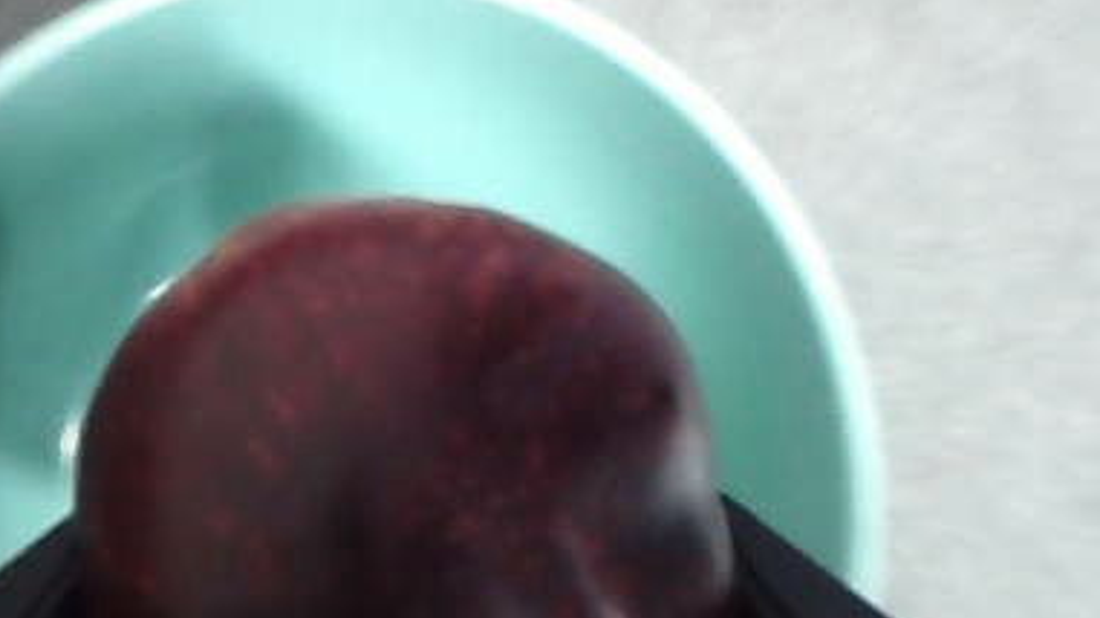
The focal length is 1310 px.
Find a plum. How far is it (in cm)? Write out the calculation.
Position in the image: (408, 558)
Opposite edges: (81, 570), (723, 522)
Apparent span = sqrt((723 - 81)^2 + (570 - 522)^2) = 644 px
True span: about 5.1 cm
Depth = focal length * true span / apparent span = 1310 * 5.1 / 644 = 10.4 cm
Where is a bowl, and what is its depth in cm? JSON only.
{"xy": [229, 88], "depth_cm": 17.3}
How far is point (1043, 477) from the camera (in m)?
0.220
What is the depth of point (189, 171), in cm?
18.4
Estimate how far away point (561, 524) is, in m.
0.097
